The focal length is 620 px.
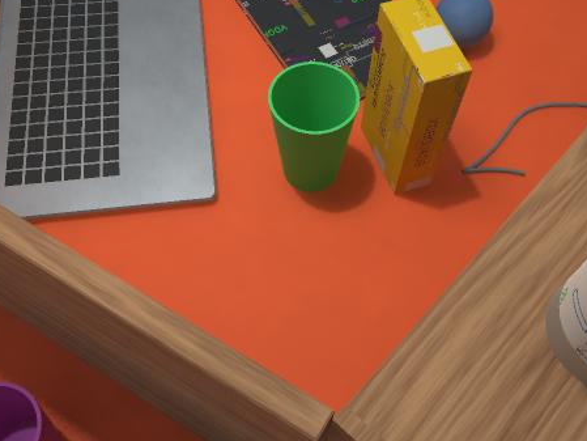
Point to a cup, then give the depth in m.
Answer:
(313, 109), 0.623 m

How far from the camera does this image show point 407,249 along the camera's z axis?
2.011 feet

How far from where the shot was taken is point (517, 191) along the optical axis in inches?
25.44

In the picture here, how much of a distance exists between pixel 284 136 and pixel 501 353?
354mm

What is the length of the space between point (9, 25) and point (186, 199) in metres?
0.316

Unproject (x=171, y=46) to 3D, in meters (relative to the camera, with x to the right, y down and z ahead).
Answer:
(-0.137, -0.197, 0.724)

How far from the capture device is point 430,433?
0.761 feet

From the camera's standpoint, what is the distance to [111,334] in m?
0.308

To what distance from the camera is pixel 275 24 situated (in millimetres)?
742

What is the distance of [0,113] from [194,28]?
231 millimetres

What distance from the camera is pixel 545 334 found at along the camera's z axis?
0.825ft

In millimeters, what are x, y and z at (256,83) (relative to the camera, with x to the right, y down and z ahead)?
(-41, -155, 715)

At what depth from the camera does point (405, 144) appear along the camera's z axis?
0.571 m

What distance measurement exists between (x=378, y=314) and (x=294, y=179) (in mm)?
159

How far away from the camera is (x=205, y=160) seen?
649 mm

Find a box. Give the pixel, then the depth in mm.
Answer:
[412,90], 524 mm
